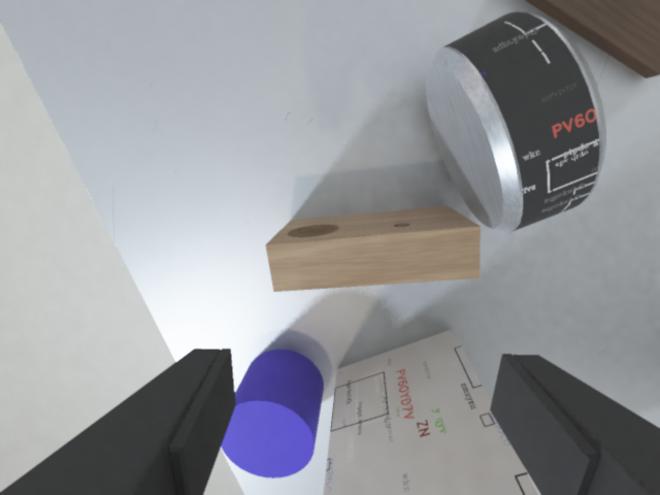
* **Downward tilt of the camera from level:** 73°
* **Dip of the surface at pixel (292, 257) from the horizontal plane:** 0°
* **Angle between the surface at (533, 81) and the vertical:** 67°
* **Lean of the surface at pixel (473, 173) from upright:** 0°
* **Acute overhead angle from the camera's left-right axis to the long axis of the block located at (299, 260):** 6°
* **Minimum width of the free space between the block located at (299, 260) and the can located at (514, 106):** 0.006 m
